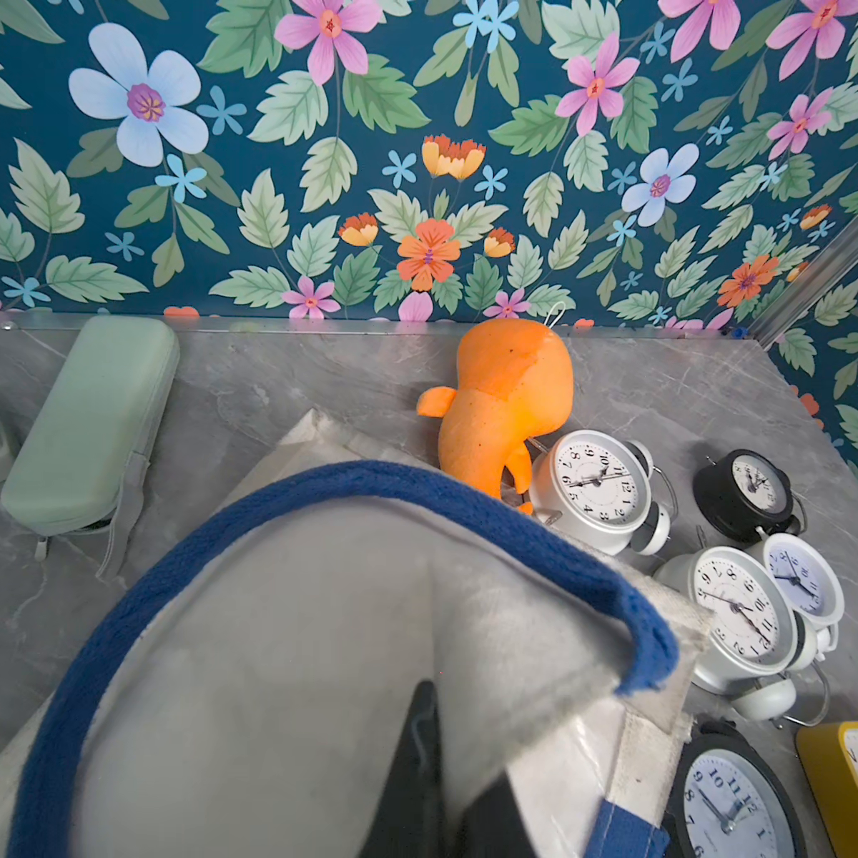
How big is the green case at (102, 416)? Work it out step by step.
Actual size ~ 17.2 cm
Opposite edges: (58, 536), (139, 317)
Apparent size = sqrt((139 - 58)**2 + (536 - 317)**2) = 233 px
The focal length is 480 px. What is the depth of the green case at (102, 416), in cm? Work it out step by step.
Distance = focal length * actual size / apparent size = 480 * 17.2 / 233 = 35.4 cm
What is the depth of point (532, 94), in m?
0.42
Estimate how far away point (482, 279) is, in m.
0.56
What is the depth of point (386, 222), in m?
0.48
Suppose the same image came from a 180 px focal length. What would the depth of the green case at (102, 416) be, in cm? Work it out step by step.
Distance = focal length * actual size / apparent size = 180 * 17.2 / 233 = 13.3 cm
